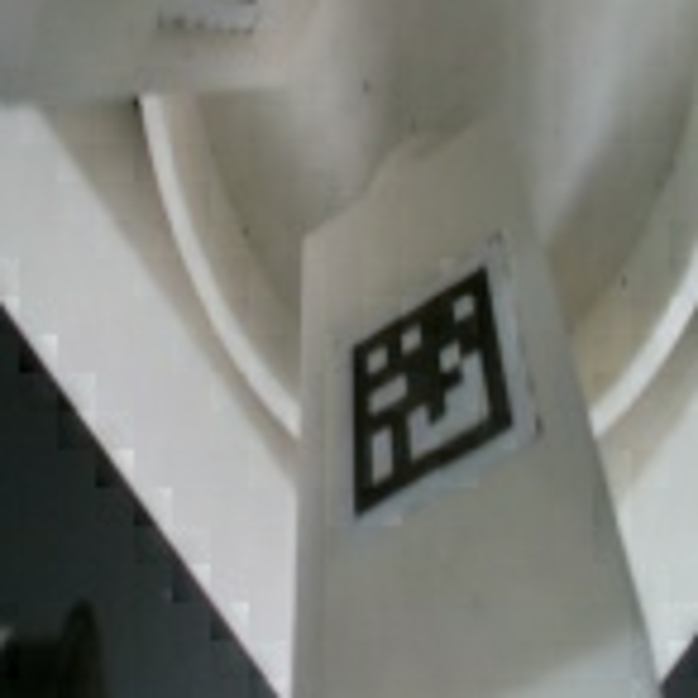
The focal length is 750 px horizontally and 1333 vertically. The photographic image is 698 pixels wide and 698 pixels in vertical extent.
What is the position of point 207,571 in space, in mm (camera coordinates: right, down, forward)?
(-26, 23, 139)

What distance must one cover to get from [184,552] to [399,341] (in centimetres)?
5.5

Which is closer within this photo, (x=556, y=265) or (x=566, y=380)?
(x=566, y=380)

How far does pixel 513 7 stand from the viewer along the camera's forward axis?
0.136 m

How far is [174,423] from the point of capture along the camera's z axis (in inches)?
5.28

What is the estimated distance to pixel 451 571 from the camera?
0.268 feet

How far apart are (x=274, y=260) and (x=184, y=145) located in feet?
0.077

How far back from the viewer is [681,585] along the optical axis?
13.4cm

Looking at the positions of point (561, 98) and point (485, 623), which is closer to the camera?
point (485, 623)

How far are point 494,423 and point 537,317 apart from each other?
11mm

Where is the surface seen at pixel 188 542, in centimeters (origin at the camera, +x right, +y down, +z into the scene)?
(-2.9, 2.0, 13.8)

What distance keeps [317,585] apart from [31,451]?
107mm

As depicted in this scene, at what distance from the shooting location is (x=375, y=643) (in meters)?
0.081

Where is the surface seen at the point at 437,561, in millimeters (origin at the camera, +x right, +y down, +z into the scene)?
(10, 13, 83)

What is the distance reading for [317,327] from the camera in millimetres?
114

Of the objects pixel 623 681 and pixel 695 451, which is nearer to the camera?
pixel 623 681

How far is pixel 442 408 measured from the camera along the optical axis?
0.094 meters

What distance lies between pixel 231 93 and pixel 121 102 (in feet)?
0.067

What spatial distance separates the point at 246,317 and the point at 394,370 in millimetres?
40

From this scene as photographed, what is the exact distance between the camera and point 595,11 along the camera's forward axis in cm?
13.5

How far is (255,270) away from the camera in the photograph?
14.5 cm
